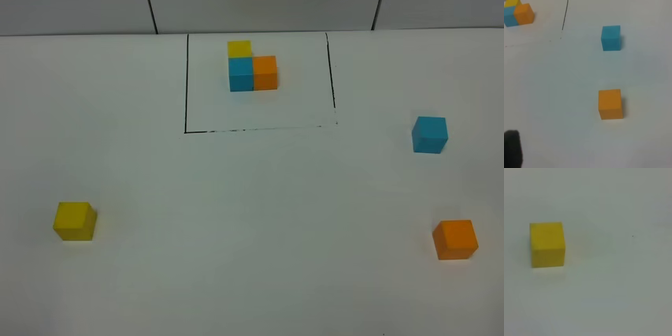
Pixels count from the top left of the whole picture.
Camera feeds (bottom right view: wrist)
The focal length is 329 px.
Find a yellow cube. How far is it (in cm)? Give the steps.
Position in the image: (548, 243)
Opposite edges: (547, 223), (548, 266)
Size in the image = sqrt((548 - 547)^2 + (266 - 223)^2) = 43 px
Actual size: about 5.3 cm
Depth = focal length * actual size / size in the image = 329 * 5.3 / 43 = 40.6 cm
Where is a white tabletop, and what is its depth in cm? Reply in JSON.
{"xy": [652, 286], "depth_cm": 39.6}
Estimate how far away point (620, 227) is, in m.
0.444
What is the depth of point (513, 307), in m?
0.369
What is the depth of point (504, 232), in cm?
42.5
